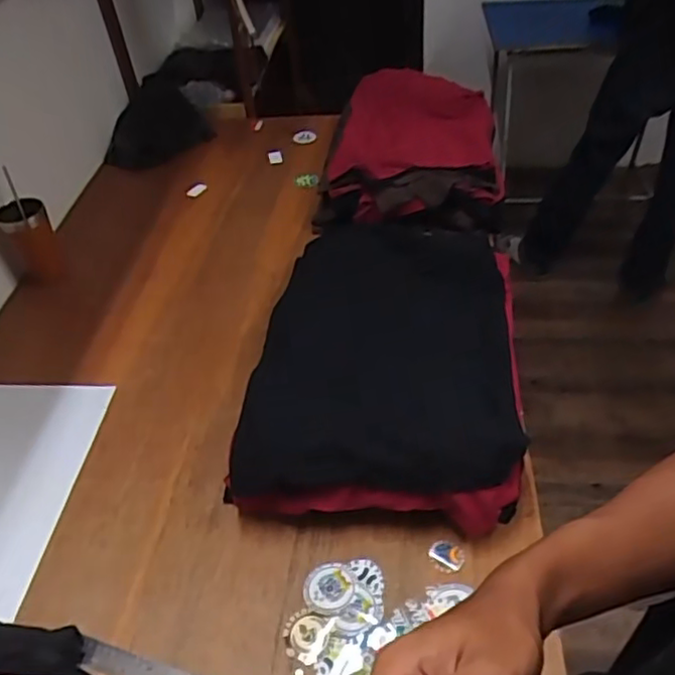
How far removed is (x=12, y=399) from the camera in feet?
3.25

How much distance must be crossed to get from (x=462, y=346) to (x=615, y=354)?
121.7 centimetres

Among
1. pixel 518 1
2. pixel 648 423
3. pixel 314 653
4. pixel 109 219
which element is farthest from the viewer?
pixel 518 1

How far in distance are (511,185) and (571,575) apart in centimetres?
231.8

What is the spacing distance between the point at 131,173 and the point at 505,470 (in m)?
0.99

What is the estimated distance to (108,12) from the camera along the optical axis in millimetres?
1394

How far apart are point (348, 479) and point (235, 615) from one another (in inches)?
7.84

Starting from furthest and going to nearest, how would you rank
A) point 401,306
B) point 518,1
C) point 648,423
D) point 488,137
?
point 518,1, point 648,423, point 488,137, point 401,306

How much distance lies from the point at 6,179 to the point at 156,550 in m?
0.73

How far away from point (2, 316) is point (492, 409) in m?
0.86

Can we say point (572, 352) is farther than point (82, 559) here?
Yes

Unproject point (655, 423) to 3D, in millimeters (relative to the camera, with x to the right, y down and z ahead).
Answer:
(922, 250, 1861)

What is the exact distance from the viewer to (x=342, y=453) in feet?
2.60

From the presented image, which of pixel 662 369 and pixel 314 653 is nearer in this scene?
pixel 314 653

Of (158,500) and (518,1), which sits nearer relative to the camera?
(158,500)

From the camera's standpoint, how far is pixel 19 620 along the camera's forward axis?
2.391 feet

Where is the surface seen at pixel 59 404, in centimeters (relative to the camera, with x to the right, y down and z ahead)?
(-43.2, 10.4, 100.0)

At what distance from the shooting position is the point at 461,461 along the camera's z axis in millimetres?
758

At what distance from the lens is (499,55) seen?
2184 millimetres

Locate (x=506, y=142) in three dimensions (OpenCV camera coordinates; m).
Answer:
(0.599, -0.693, 2.280)

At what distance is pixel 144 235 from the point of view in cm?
135.0

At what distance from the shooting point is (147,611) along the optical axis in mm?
745

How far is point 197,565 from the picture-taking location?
2.548 ft
